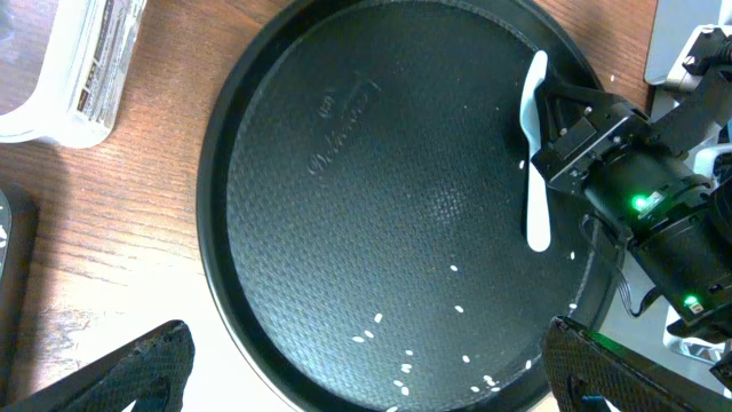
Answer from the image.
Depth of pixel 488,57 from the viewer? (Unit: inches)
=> approx. 12.1 in
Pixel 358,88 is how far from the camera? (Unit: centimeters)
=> approx. 27.1 cm
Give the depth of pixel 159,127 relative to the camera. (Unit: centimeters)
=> approx. 22.9 cm
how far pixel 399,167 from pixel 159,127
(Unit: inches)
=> approx. 6.4 in
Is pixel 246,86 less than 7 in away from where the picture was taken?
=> no
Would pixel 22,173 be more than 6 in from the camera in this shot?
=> yes
